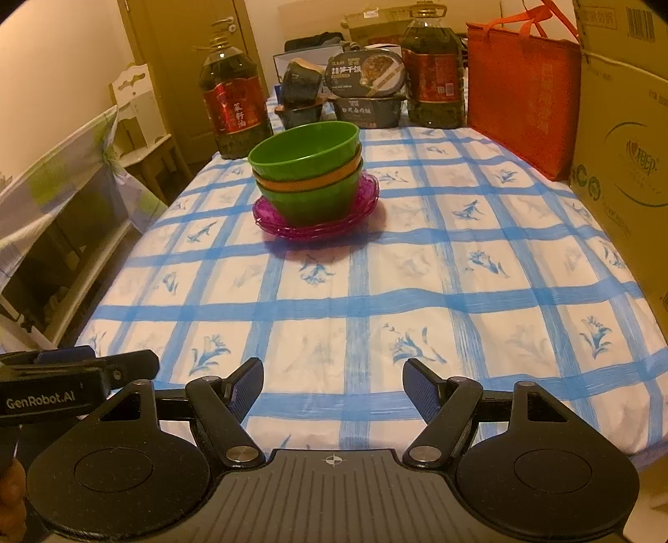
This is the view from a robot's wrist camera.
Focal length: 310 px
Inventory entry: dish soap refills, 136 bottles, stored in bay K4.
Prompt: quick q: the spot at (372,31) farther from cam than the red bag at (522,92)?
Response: yes

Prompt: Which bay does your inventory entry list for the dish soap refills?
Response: The dish soap refills are listed in bay K4.

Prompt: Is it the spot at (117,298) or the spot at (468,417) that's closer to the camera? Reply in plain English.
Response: The spot at (468,417), by the look of it.

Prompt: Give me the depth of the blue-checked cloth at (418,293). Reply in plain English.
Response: I'd estimate 33.7 centimetres.

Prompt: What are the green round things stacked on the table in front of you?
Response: Bowls

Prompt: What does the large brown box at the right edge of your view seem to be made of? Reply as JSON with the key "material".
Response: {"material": "cardboard"}

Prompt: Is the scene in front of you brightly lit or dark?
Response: Brightly lit

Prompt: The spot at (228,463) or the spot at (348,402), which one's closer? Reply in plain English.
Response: the spot at (228,463)

